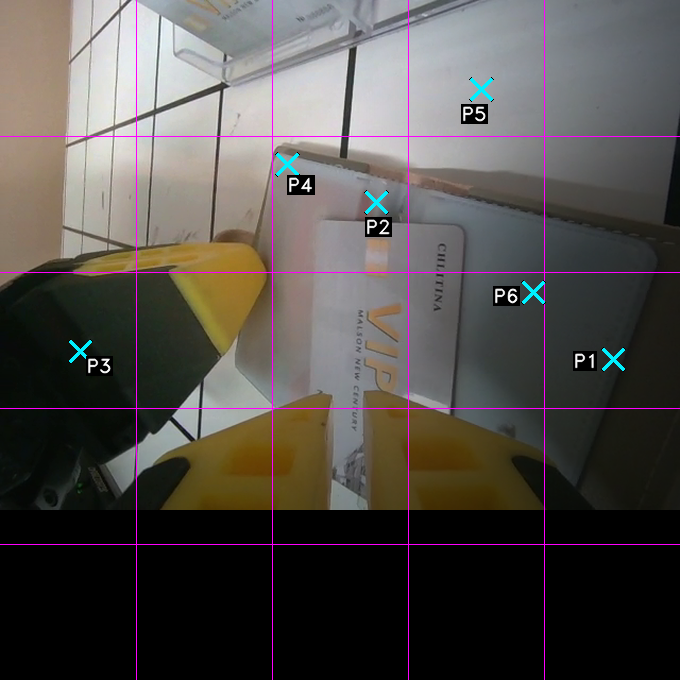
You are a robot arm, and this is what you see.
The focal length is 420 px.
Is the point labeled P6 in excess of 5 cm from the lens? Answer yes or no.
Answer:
Yes.
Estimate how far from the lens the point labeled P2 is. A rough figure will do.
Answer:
13 cm.
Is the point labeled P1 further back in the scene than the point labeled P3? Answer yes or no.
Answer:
No.
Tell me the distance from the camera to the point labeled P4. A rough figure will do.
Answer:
16 cm.
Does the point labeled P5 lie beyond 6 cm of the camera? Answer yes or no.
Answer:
Yes.
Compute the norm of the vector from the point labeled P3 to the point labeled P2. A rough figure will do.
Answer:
10 cm.
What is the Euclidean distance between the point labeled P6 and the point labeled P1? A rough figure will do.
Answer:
2 cm.
